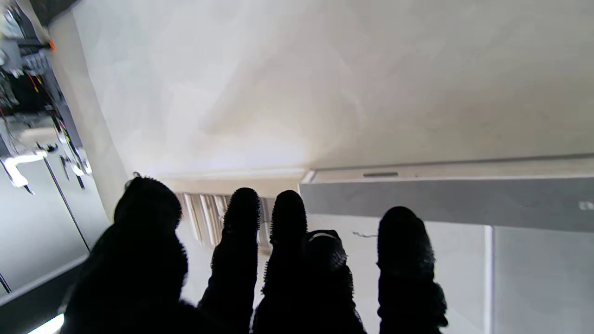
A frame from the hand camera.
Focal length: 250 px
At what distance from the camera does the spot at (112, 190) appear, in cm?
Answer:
55.9 cm
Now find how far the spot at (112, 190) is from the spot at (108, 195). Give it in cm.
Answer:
2.6 cm
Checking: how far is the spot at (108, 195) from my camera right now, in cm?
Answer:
57.2 cm
